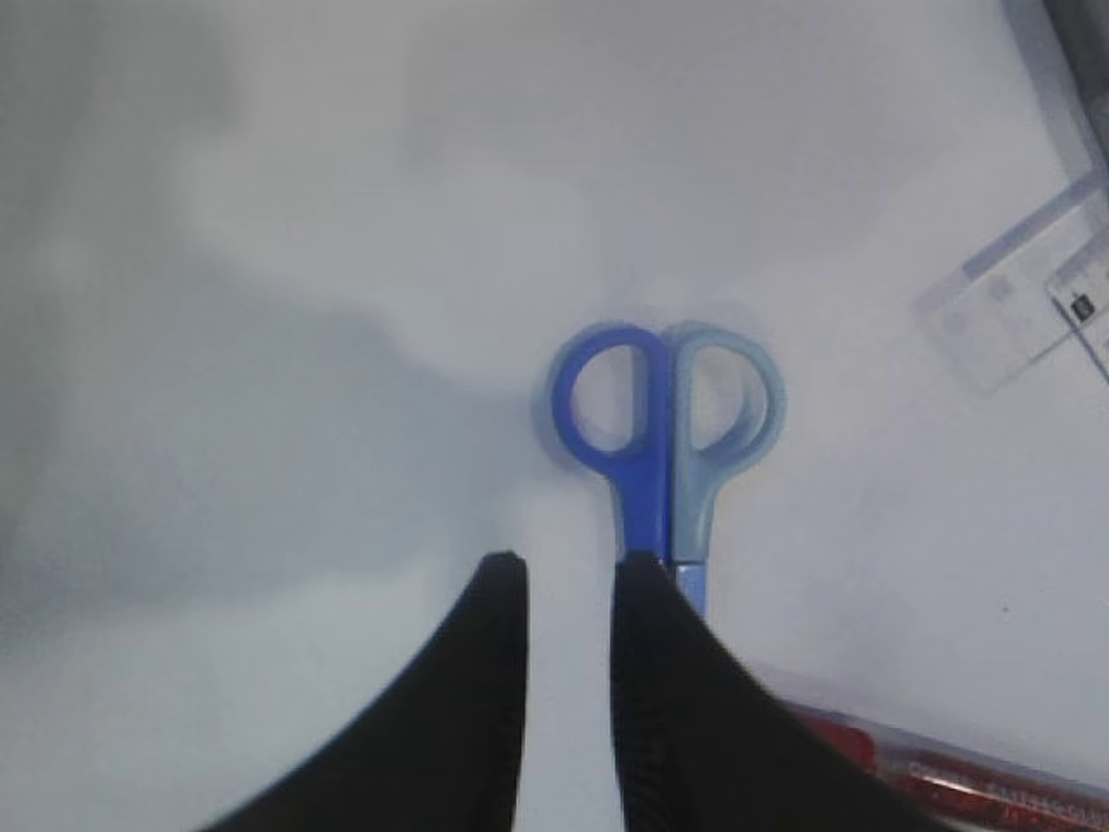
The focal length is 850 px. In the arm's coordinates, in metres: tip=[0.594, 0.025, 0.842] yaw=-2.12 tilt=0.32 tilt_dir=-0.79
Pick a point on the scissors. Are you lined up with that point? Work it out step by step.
Scissors: pixel (667, 481)
Where the gripper would land: (539, 503)
Offset right in the picture ~ 0.029 m
Offset up in the picture ~ 0.006 m
Picture right, in the arm's axes = (cos(yaw), sin(yaw)) = (cos(-2.12), sin(-2.12)) = (-0.522, -0.853)
Picture up, in the arm's axes = (-sin(yaw), cos(yaw)) = (0.853, -0.522)
Move = offset right * picture right + offset up * picture up = 0.029 * (-0.522, -0.853) + 0.006 * (0.853, -0.522) = (-0.010, -0.028) m
Goal = tip + move = (0.594, 0.025) + (-0.010, -0.028) = (0.584, -0.003) m
Distance to move = sqrt((-0.010)**2 + (-0.028)**2) = 0.030 m
Lined up (within 0.02 m)? 0.030 >= 0.02, so no
